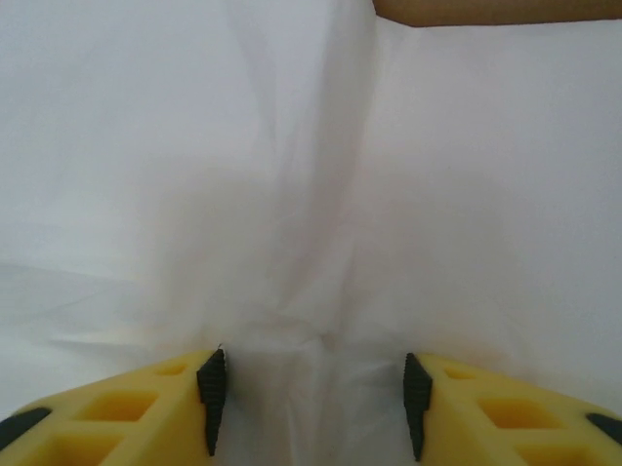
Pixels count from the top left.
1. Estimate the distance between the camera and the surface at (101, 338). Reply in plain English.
In this image, the depth of the surface at (101, 338) is roughly 3.3 in.
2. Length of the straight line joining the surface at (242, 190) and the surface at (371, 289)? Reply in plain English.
Measured point to point, the surface at (242, 190) and the surface at (371, 289) are 1.5 in apart.
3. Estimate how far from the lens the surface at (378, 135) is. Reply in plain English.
The distance from the camera to the surface at (378, 135) is 3.8 in.
